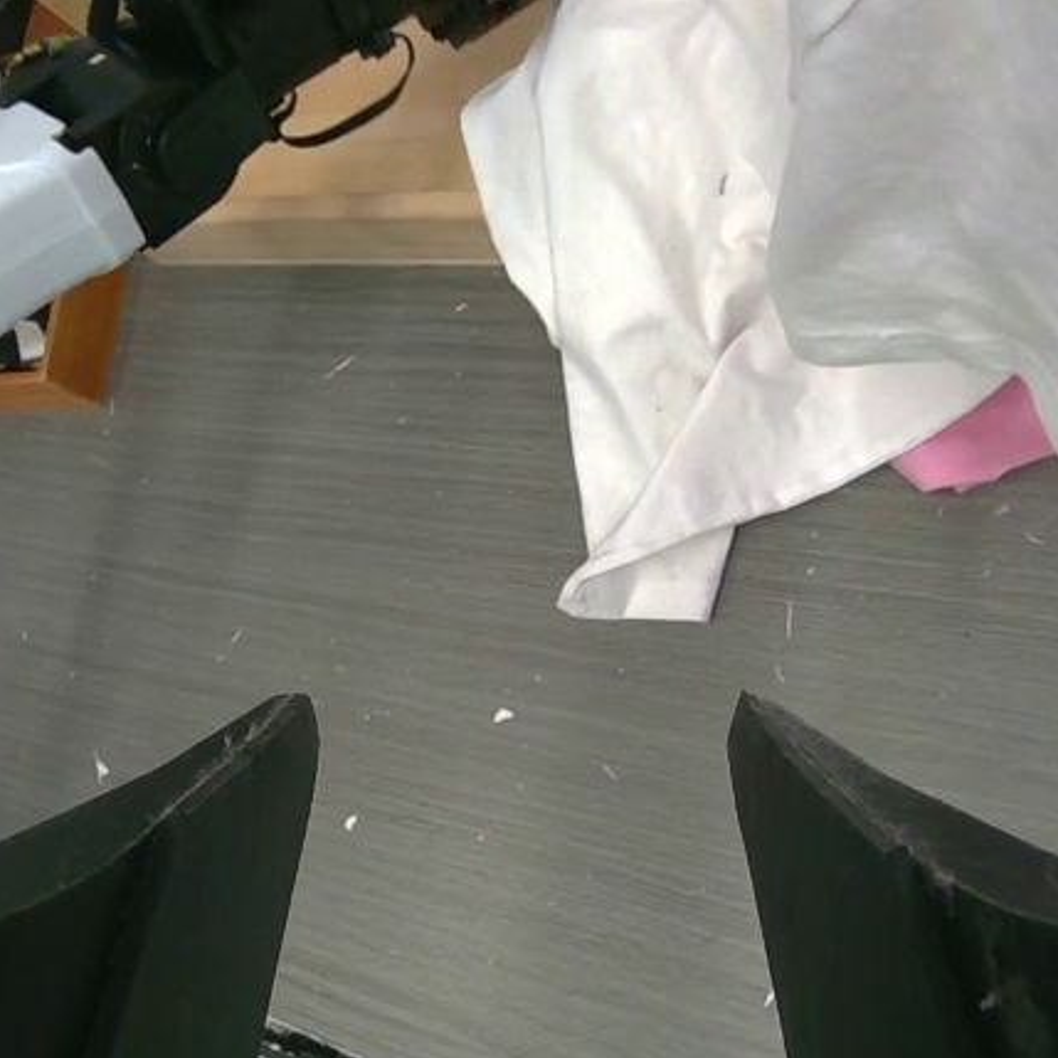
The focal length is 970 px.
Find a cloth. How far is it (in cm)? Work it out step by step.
Location: (632, 146)
Endpoints: (528, 54), (788, 505)
Size in the image = √((788 - 528)² + (505 - 54)²) = 521 px
Physical size ≈ 23.4 cm
Depth = focal length · physical size / size in the image = 970 · 23.4 / 521 = 43.6 cm
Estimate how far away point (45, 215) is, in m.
0.381
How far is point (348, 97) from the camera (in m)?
0.619
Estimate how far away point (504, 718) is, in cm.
50.5
